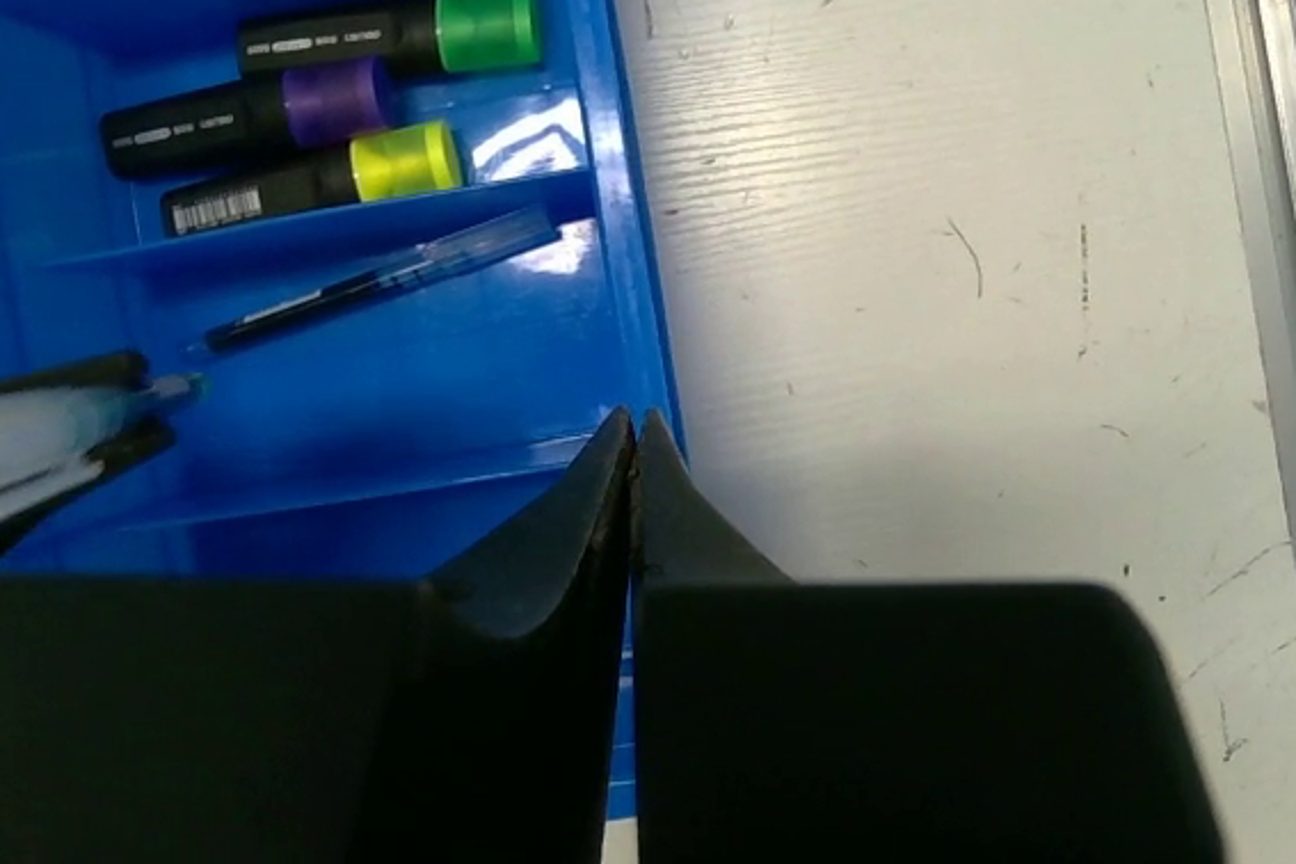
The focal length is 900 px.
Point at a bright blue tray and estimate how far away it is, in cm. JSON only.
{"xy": [360, 444], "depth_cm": 32.0}
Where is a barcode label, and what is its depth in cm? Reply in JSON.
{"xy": [238, 204], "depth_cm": 30.4}
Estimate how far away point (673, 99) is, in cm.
31.3
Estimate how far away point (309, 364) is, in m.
0.320
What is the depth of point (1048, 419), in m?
0.307
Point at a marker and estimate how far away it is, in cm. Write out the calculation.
Location: (410, 158)
Endpoints: (162, 203), (457, 152)
Apparent span = √((457 − 162)² + (203 − 152)²) = 299 px
True span ≈ 10.7 cm
Depth = focal length × true span ÷ apparent span = 900 × 10.7 ÷ 299 = 32.2 cm
